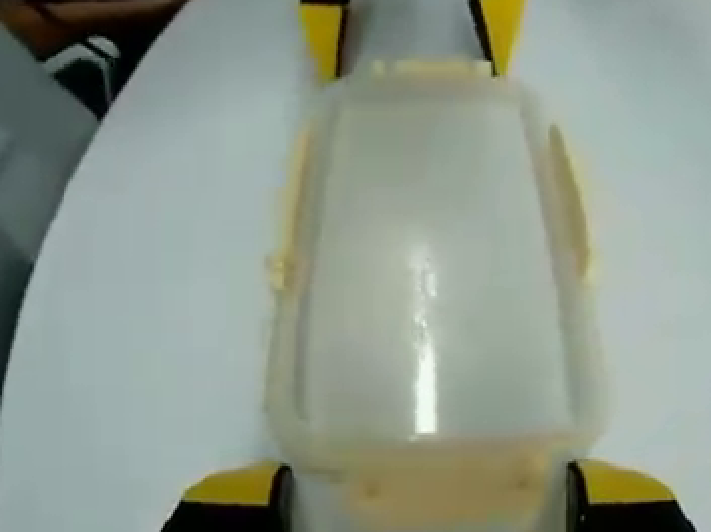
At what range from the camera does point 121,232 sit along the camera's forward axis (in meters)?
0.184

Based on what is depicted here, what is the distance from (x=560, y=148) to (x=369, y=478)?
0.157m

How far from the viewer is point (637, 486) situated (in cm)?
7.5

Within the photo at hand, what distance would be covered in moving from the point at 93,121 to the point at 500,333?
0.273 metres

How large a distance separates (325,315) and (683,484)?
0.478ft

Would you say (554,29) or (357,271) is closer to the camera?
(357,271)

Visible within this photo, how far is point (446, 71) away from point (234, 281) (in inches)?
5.96

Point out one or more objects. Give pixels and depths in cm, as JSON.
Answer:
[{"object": "container", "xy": [430, 285], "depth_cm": 15.2}, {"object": "end latch", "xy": [430, 484], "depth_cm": 11.9}]

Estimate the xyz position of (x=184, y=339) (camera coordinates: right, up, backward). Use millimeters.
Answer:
(-67, -28, -154)

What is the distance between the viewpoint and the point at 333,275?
158 millimetres

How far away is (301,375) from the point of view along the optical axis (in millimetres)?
142

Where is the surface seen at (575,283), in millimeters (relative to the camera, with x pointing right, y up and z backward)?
(82, -7, -144)

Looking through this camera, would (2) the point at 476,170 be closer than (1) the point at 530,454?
No

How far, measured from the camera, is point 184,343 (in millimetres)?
153

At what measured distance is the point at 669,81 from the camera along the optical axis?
200 millimetres

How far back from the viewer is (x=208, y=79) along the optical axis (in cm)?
23.3

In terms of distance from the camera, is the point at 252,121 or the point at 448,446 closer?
the point at 448,446

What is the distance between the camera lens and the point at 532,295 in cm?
14.5
